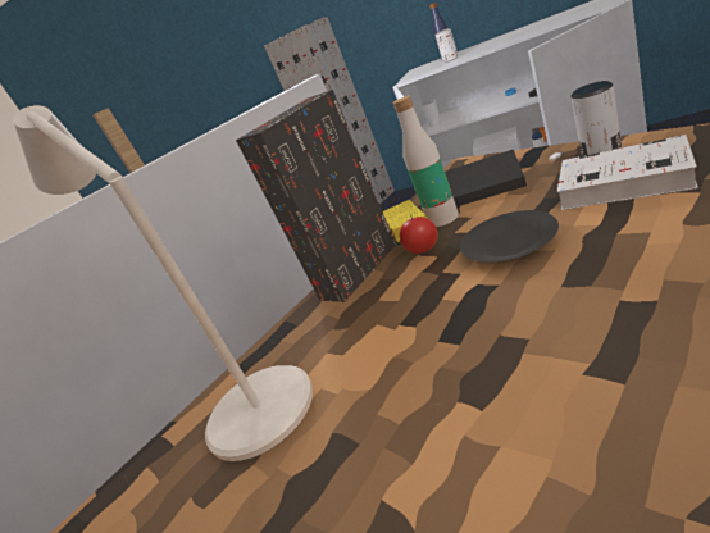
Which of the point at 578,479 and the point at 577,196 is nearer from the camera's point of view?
the point at 578,479

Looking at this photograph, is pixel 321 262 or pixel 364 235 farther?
pixel 364 235

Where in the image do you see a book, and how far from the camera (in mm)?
[628,173], 686 mm

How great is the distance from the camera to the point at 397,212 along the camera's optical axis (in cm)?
90.2

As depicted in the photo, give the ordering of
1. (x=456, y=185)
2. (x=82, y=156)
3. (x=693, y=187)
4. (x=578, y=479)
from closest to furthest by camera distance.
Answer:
(x=578, y=479) < (x=82, y=156) < (x=693, y=187) < (x=456, y=185)

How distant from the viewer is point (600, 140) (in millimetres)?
810

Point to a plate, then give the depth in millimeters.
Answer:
(509, 236), 726 millimeters

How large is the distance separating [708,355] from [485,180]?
54.7 centimetres

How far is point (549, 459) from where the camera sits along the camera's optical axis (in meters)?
0.40

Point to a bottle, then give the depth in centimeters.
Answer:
[424,167], 80.8 centimeters

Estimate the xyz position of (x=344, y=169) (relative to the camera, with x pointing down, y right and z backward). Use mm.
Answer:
(-157, -18, -761)

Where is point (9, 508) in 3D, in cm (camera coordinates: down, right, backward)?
(41.8, -59.9, -81.9)

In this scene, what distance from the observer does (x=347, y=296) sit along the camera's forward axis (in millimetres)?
768

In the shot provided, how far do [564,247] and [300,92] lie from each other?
2.740 feet

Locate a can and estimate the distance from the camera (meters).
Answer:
(596, 118), 0.793 meters

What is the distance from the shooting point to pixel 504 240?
723 millimetres

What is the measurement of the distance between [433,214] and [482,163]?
0.22m

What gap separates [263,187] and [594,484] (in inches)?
21.66

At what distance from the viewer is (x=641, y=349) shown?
0.46 meters

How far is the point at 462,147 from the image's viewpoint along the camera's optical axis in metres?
2.40

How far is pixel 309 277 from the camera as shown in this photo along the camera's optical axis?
77.6 cm
